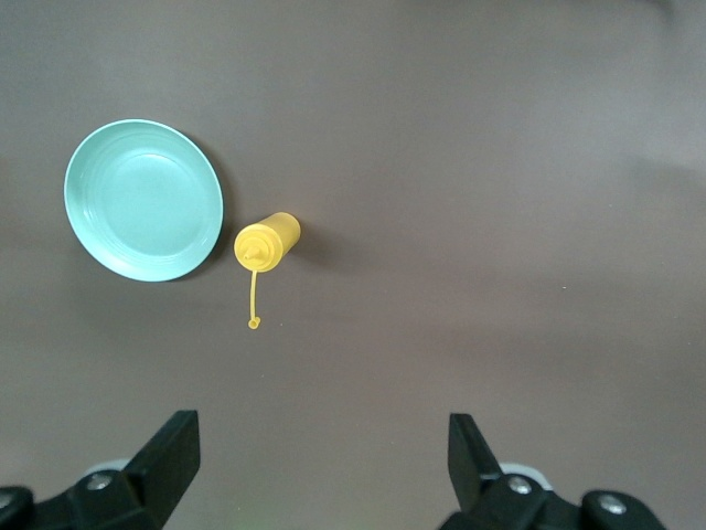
Query: The yellow squeeze bottle seen at (260, 245) is how far from the camera?
A) 83.2 centimetres B) 351.7 centimetres C) 40.4 centimetres D) 171.0 centimetres
Result: C
Query: Does the mint green plate seen at (143, 199) measure less than 40 centimetres from side to side?
A) Yes B) No
Result: A
Query: What depth does the camera see the mint green plate seen at (143, 199) at?
A) 54.4 centimetres B) 7.0 centimetres C) 13.9 centimetres D) 27.5 centimetres
Result: A
